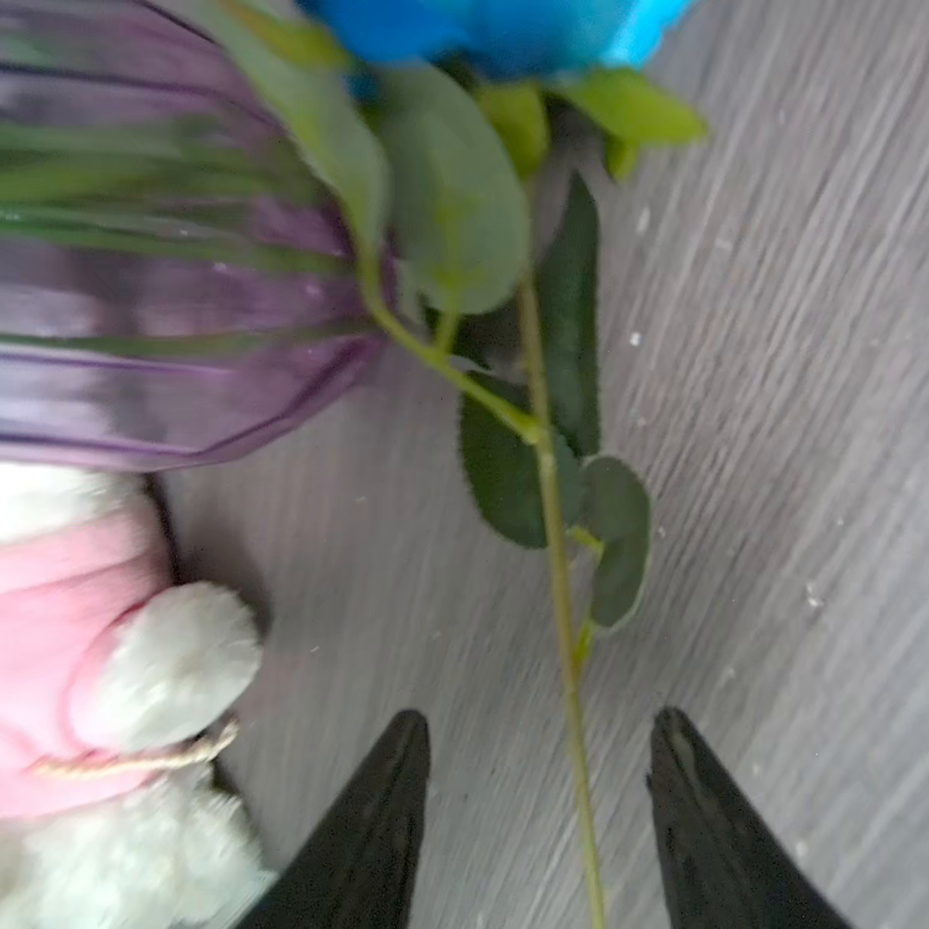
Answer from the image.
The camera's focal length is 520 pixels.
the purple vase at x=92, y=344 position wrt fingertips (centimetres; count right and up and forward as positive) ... (-7.6, +6.2, +2.6)
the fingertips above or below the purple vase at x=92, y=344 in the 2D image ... below
